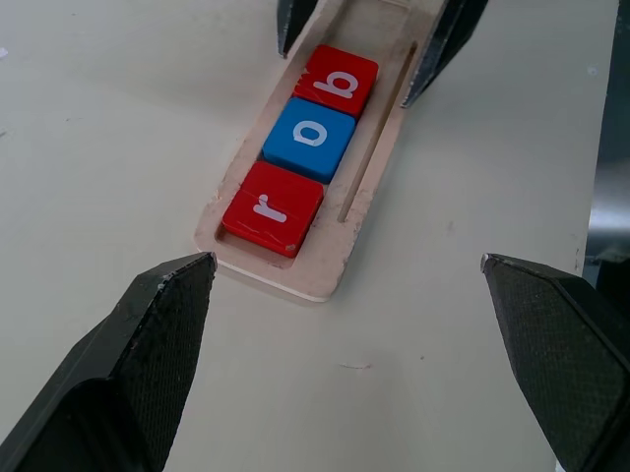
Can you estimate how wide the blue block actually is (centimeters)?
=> 3 cm
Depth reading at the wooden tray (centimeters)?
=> 19 cm
